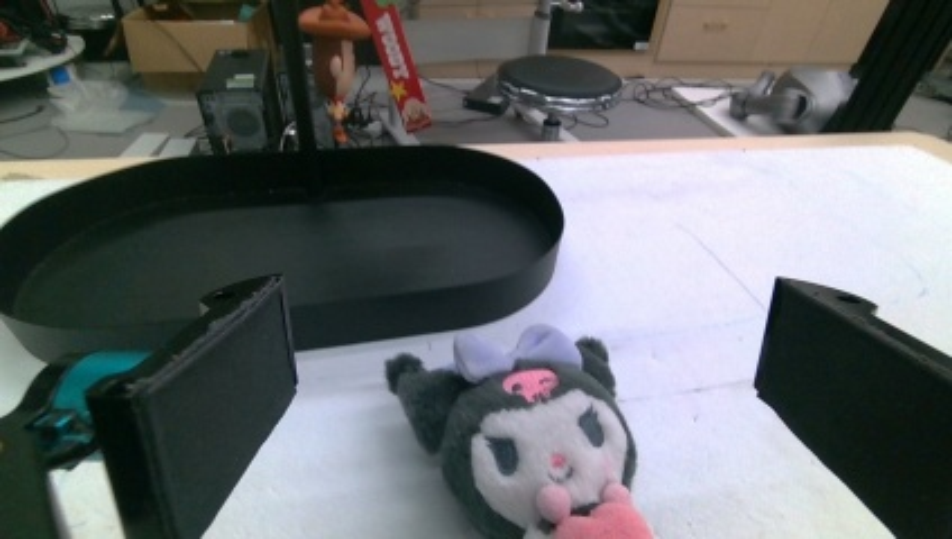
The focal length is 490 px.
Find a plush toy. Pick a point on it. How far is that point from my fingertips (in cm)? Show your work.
Where the fingertips would meet: at (517, 301), depth ≈ 11.4 cm
Plush toy: at (517, 418), depth ≈ 15.0 cm
Forward = object depth - fingertip depth = 15.0 - 11.4 = 3.6 cm
Right of the fingertips ≈ 0.3 cm
Down from the fingertips ≈ 3.8 cm
Total distance = √(forward² + right² + down²) = √(3.6² + 0.3² + 3.8²) = 5.2 cm
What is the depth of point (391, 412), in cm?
21.1
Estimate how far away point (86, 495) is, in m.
0.18
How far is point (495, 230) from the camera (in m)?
0.32
